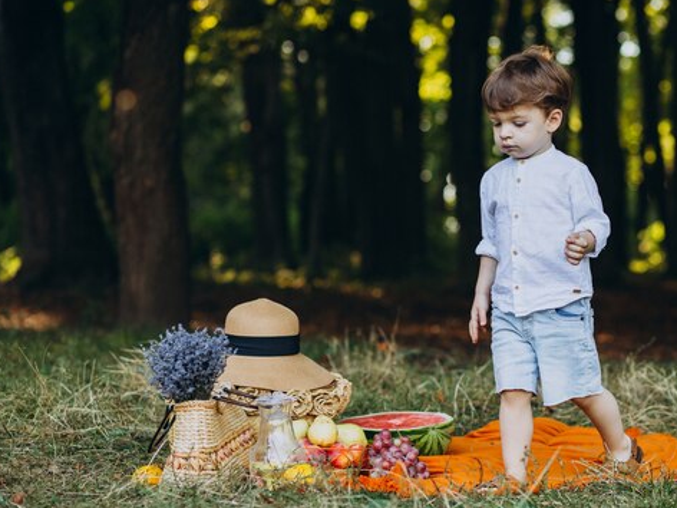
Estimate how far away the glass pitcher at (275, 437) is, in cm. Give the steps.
Edge pixels: (277, 392), (277, 482)
True span ≈ 38.0 cm
Apparent span = 482 − 392 = 90 px
Focal length ≈ 1120 px
Distance from the camera = focal length × true span / apparent span = 1120 × 38.0 / 90 = 472.9 cm
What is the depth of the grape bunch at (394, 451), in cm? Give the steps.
Edge pixels: (367, 468), (427, 468)
True span ≈ 26.0 cm
Apparent span = 427 − 367 = 60 px
Distance from the camera = focal length × true span / apparent span = 1120 × 26.0 / 60 = 485.3 cm
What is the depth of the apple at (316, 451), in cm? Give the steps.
Edge pixels: (301, 443), (327, 456)
True span ≈ 12.9 cm
Apparent span = √((327 − 301)² + (456 − 443)²) = 29 px
Distance from the camera = focal length × true span / apparent span = 1120 × 12.9 / 29 = 498.2 cm
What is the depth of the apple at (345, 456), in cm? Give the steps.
Edge pixels: (328, 456), (365, 456)
True span ≈ 16.4 cm
Apparent span = 365 − 328 = 37 px
Distance from the camera = focal length × true span / apparent span = 1120 × 16.4 / 37 = 496.4 cm
